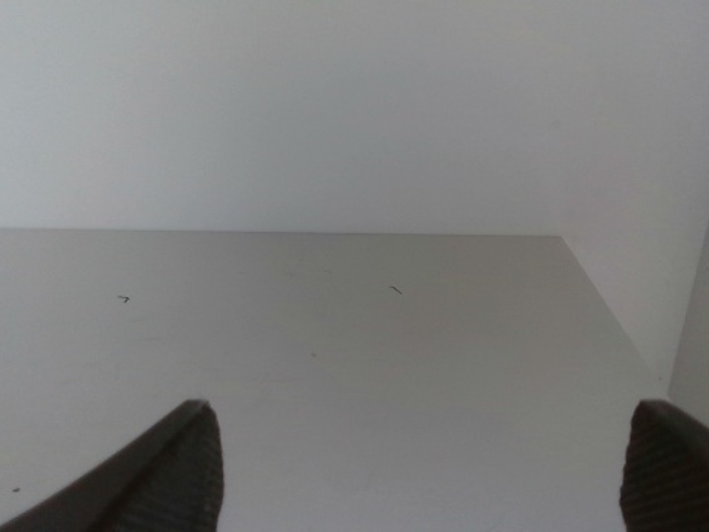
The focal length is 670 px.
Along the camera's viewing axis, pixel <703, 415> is six hundred fifty-five millimetres out.
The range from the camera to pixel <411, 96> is six hundred five millimetres.
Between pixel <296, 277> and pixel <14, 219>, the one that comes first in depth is pixel <296, 277>.
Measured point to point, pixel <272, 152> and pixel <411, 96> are one hundred thirty-nine millimetres apart.
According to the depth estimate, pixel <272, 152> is six hundred thirty-two millimetres from the camera.
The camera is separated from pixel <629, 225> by six hundred fifty-seven millimetres.
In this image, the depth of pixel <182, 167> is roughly six hundred forty-one millimetres.
